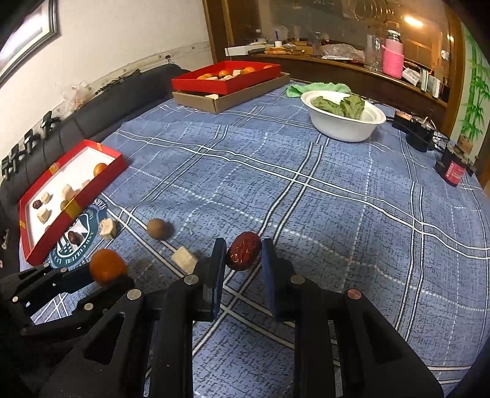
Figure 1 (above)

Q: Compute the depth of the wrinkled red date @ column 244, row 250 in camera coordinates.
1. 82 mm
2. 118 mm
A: 2.
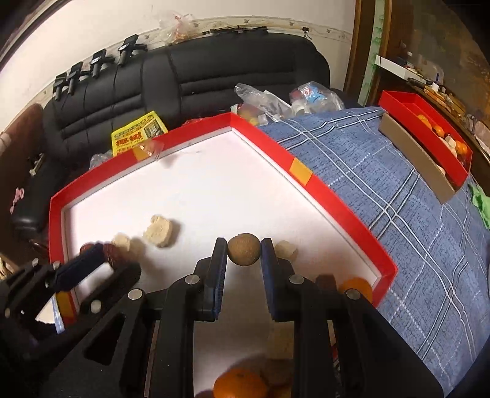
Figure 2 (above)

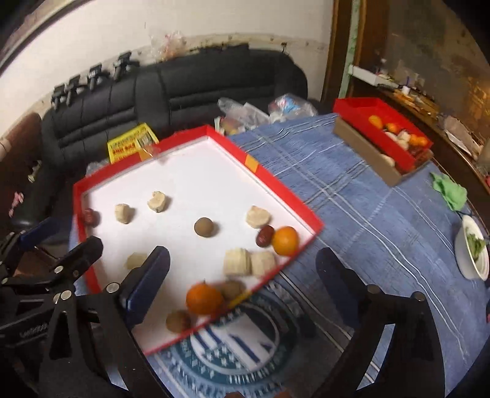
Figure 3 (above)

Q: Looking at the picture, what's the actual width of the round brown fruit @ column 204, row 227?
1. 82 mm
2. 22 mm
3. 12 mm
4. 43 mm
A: 2.
